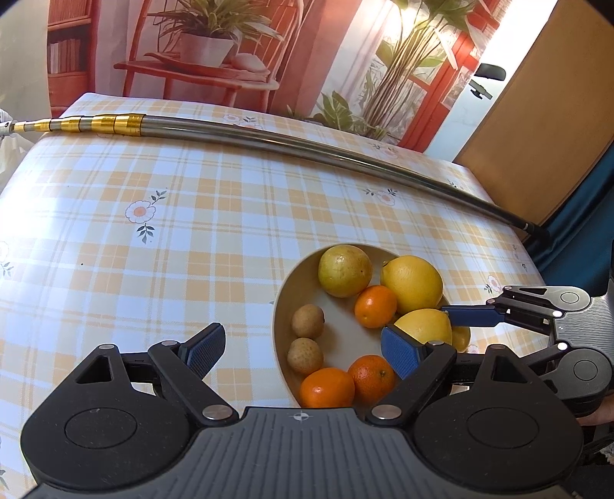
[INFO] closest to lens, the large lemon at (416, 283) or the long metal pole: the large lemon
